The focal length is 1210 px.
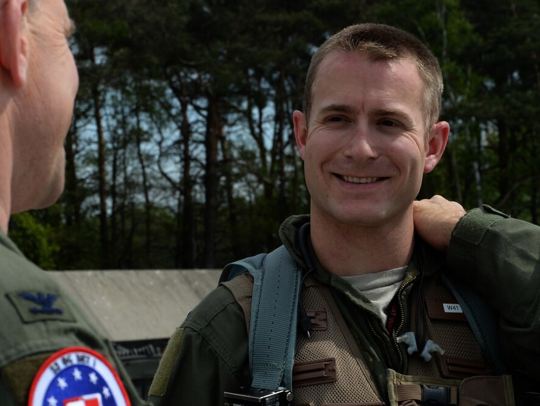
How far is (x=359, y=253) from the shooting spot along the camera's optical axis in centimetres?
300

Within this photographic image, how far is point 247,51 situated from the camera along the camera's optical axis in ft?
132

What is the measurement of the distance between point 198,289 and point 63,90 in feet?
69.3

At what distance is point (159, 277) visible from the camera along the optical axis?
22324 millimetres

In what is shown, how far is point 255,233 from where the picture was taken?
48.1 metres

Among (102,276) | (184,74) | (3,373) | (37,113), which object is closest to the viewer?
(3,373)

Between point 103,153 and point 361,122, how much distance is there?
43.7 meters

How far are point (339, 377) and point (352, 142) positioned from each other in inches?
22.6

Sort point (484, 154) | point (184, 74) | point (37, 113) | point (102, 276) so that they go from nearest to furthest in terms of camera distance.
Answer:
point (37, 113), point (102, 276), point (184, 74), point (484, 154)

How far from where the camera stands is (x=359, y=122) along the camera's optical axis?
9.87 ft

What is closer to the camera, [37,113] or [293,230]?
[37,113]

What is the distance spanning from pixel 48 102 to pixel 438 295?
64.2 inches

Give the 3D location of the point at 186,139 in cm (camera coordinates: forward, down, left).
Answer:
(4706, -245, 323)

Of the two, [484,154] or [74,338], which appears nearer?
[74,338]

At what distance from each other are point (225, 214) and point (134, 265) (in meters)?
4.72

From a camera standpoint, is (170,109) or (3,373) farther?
(170,109)

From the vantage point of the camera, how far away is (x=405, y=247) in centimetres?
303

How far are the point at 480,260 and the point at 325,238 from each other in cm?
39

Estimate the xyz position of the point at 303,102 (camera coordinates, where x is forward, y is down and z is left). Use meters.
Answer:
(3.19, -0.26, -0.09)

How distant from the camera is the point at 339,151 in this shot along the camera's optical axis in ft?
9.77

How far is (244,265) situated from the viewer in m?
3.05

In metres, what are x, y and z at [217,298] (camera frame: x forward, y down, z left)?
(2.92, 0.23, 0.13)

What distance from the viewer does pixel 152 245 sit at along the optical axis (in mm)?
50177
